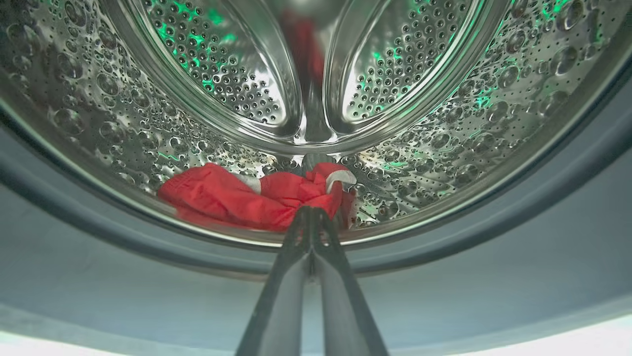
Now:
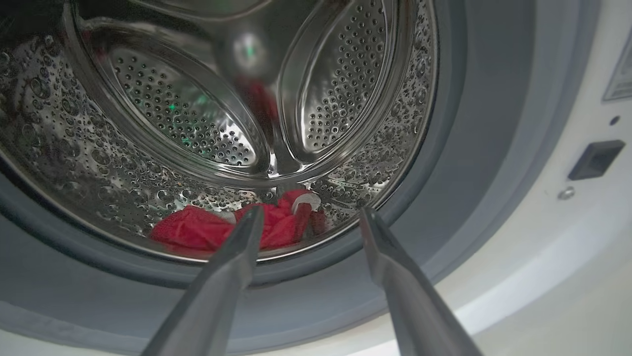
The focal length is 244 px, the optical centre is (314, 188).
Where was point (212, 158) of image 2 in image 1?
[235, 109]
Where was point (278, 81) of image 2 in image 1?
[334, 27]
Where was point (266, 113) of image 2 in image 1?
[309, 66]
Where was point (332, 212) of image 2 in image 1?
[366, 196]
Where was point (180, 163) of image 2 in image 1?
[199, 109]
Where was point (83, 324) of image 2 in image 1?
[68, 313]
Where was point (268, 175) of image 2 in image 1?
[294, 140]
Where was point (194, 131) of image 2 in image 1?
[220, 74]
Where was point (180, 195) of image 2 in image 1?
[196, 146]
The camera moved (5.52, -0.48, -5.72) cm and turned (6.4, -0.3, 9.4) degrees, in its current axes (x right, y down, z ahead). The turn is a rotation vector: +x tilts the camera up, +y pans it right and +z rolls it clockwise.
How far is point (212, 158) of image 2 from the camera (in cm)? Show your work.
Match in image 1: (235, 109)
Lens distortion: small
With the camera's turn undone = (235, 109) rotated by (-6.4, 0.3, -9.4) degrees = (229, 151)
Parallax in x = 229 - 212 = 17 px
Pixels from centre = 229 - 314 = -85 px
Depth = (focal length * move right - pixels from centre * move ahead) / parallax = (244 * 5.52 - (-85) * (-5.72)) / 17 = (1346.88 - 486.2) / 17 = 860.68 / 17 = 50.6 cm
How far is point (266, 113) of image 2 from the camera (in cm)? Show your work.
Match in image 1: (309, 66)
Lens distortion: small
With the camera's turn undone = (309, 66) rotated by (-6.4, 0.3, -9.4) degrees = (294, 101)
Parallax in x = 294 - 266 = 28 px
Pixels from centre = 294 - 314 = -20 px
Depth = (focal length * move right - pixels from centre * move ahead) / parallax = (244 * 5.52 - (-20) * (-5.72)) / 28 = (1346.88 - 114.4) / 28 = 1232.48 / 28 = 44.0 cm
